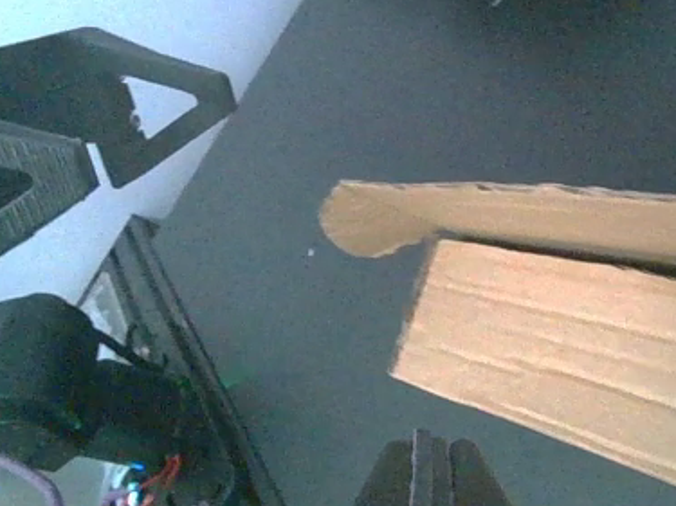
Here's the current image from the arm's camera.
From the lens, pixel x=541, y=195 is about 0.155 meters away.
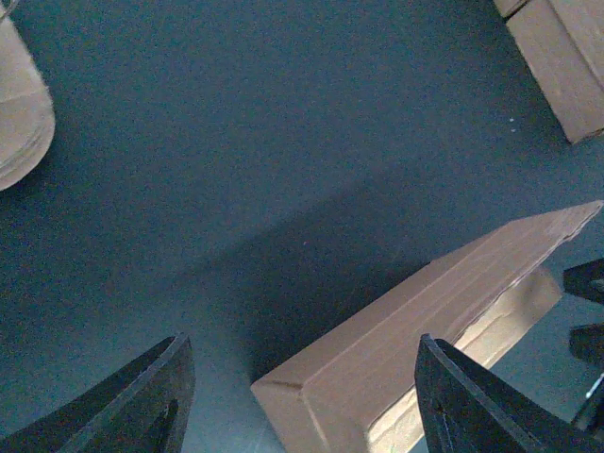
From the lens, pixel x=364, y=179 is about 0.318 meters away.
